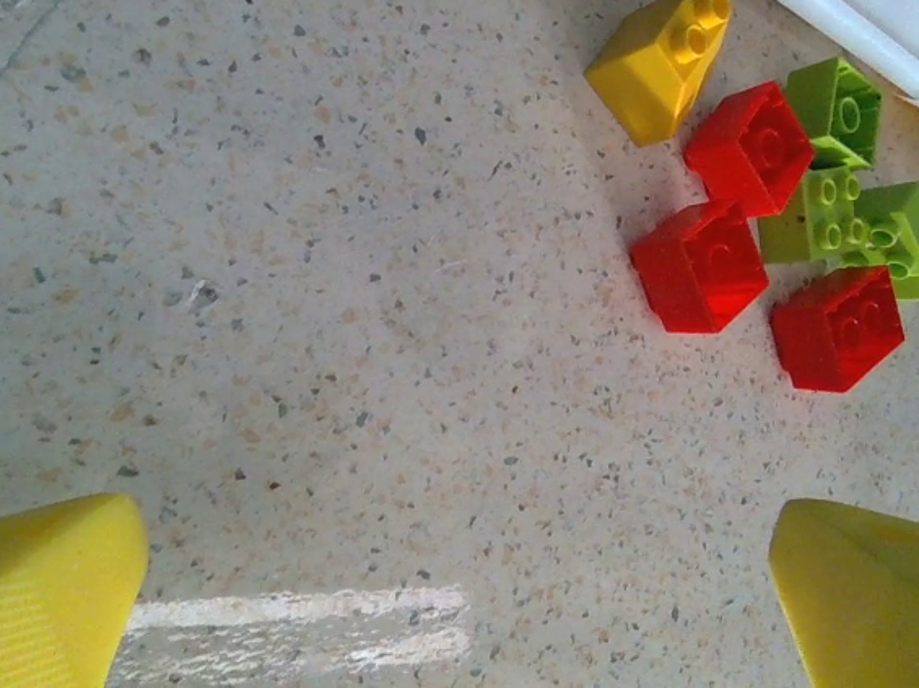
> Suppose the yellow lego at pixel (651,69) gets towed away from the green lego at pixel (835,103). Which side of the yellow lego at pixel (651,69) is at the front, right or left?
Left
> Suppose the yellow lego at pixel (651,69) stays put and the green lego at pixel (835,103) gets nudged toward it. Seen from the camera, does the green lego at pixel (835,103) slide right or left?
Left
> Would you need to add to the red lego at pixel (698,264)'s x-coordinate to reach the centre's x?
No
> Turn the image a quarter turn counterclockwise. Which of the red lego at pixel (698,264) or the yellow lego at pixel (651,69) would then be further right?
The red lego
